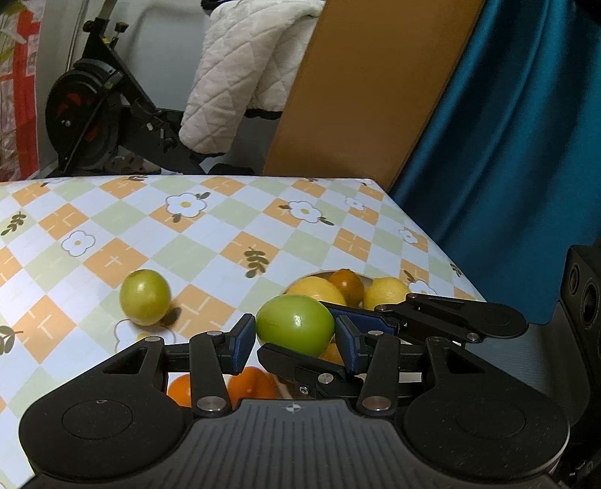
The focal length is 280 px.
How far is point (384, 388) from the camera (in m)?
0.06
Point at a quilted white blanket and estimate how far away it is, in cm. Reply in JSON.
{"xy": [255, 41], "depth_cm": 53.5}
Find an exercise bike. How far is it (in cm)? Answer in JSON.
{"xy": [88, 119], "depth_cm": 78.2}
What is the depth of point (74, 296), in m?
0.21
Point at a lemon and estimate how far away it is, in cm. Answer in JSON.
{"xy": [389, 289], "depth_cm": 27.5}
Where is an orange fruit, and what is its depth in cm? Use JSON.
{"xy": [345, 279], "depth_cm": 28.4}
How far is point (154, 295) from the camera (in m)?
0.20
